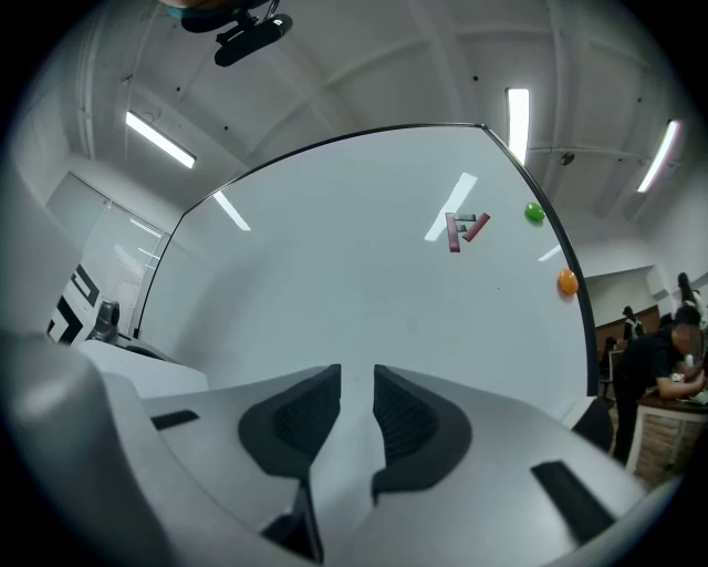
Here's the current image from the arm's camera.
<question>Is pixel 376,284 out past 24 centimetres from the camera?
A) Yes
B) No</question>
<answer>B) No</answer>
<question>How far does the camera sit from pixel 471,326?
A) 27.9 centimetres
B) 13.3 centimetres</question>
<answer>B) 13.3 centimetres</answer>
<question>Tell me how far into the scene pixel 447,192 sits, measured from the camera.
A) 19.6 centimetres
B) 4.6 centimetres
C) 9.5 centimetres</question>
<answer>A) 19.6 centimetres</answer>
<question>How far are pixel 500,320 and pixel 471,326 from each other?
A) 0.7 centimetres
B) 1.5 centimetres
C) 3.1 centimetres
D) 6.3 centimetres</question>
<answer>C) 3.1 centimetres</answer>
